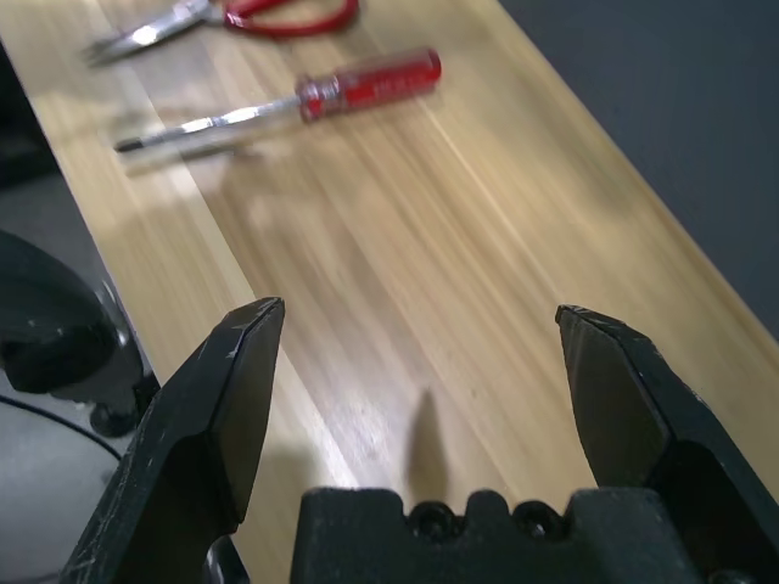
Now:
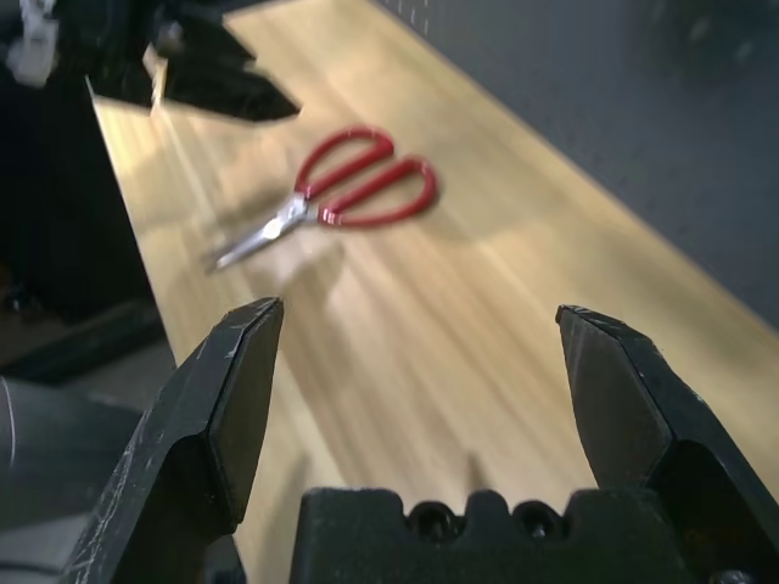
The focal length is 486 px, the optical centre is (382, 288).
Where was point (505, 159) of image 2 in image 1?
out of view
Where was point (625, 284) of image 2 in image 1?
[529, 124]
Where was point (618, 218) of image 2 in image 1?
[533, 61]
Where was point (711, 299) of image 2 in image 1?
[600, 146]
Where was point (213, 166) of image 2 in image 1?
out of view
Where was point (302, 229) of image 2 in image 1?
[206, 30]
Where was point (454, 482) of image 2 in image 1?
[356, 287]
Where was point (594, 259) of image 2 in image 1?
[505, 98]
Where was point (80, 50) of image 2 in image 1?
out of view
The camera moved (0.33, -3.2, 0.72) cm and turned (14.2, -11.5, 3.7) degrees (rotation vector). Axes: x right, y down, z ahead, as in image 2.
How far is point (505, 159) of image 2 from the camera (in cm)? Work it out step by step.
In image 1: out of view, so can't triangulate
Estimated depth ≈ 34.9 cm
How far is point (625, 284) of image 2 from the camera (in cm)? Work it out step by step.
In image 1: (529, 124)
Lens distortion: small
Without the rotation = (529, 124) rotated by (-14.2, 11.5, -3.7) degrees = (625, 230)
Shift in y = 230 - 284 = -54 px
Pixels from centre = 230 - 288 = -58 px
Depth = (focal length * move down - pixels from centre * move ahead) / shift = (486 * (-3.2) - (-58) * 0.72) / (-54) = (-1555.2 - (-41.76)) / (-54) = -1513.44 / (-54) = 28.0 cm
